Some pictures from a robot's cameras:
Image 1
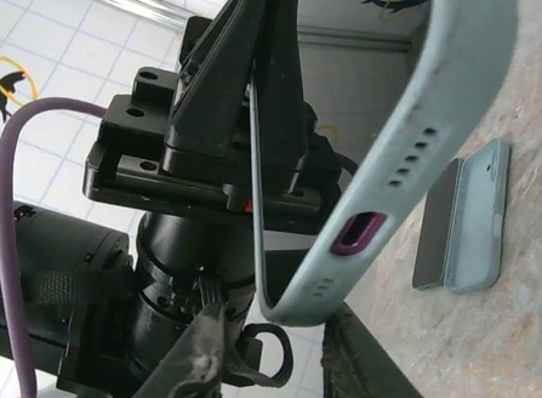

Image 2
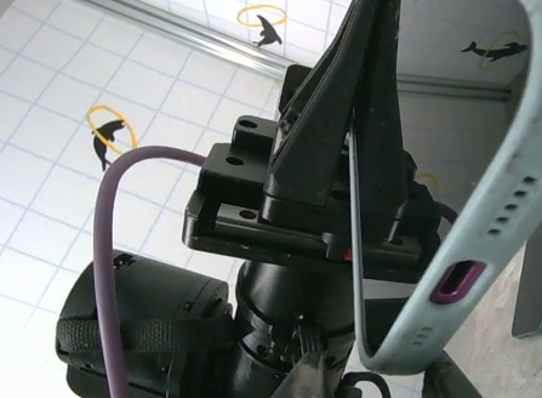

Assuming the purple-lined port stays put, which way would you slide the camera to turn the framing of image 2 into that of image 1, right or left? right
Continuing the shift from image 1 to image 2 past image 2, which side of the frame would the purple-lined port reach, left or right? right
